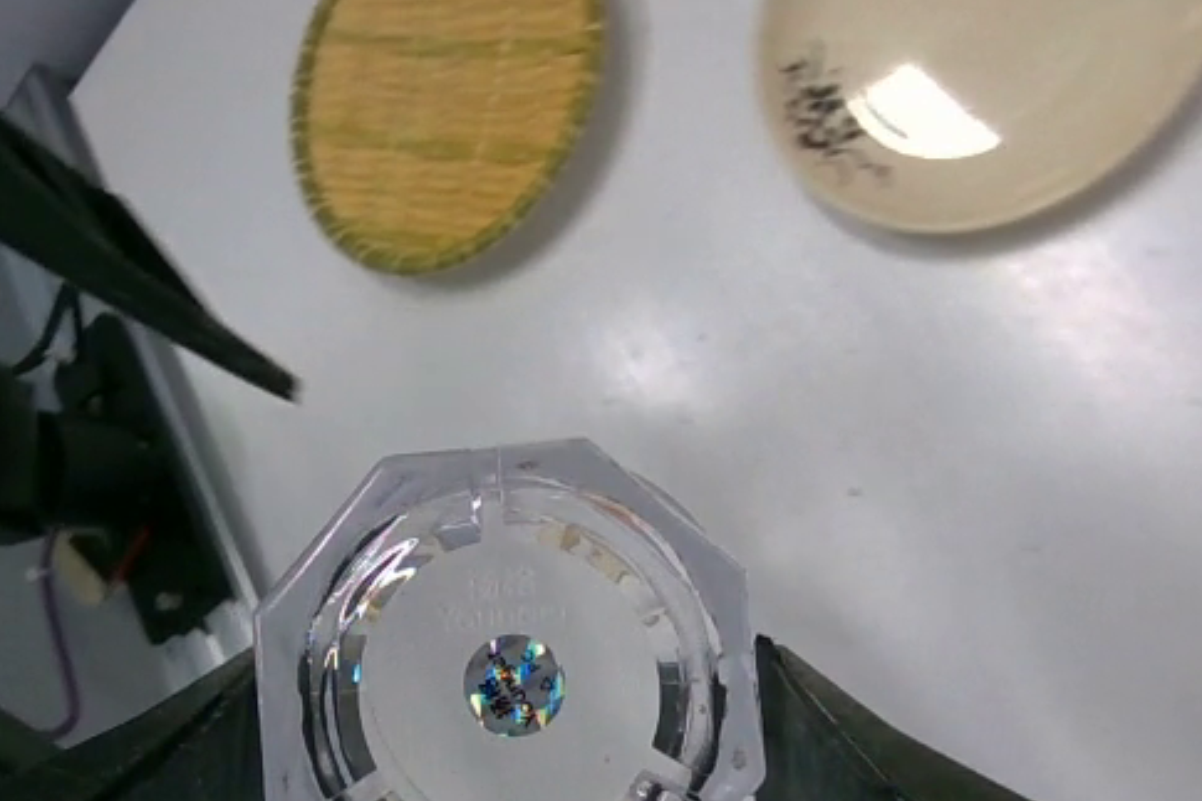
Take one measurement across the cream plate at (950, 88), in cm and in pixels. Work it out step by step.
Real size ≈ 14.2 cm
Edge pixels: (764, 91), (1193, 91)
Apparent size = 1193 - 764 = 429 px
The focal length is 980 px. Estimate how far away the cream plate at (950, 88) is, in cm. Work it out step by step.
Depth = focal length · real size / apparent size = 980 · 14.2 / 429 = 32.4 cm
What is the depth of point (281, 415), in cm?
51.9
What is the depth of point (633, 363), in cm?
40.8
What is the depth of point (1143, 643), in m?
0.310
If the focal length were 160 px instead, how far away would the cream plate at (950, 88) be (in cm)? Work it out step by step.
Depth = focal length · real size / apparent size = 160 · 14.2 / 429 = 5.3 cm
